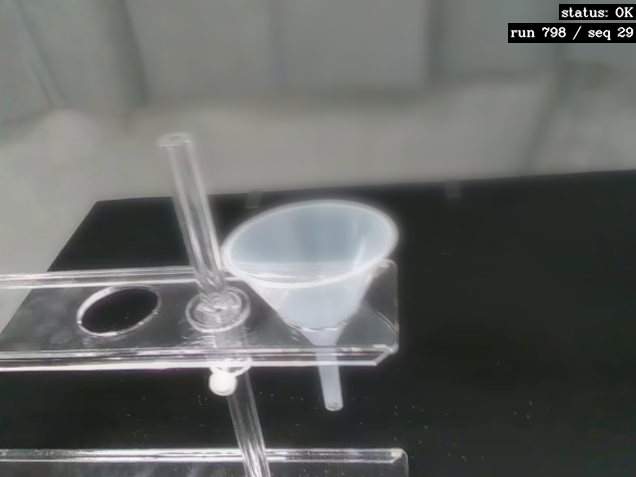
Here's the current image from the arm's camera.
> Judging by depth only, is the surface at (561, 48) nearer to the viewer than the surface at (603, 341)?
no
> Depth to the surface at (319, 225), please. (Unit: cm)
36.8 cm
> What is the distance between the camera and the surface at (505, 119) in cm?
118.8 cm
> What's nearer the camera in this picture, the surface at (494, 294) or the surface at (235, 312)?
the surface at (235, 312)
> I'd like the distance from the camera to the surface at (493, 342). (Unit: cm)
58.5 cm
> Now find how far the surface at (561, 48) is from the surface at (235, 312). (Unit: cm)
91.4 cm
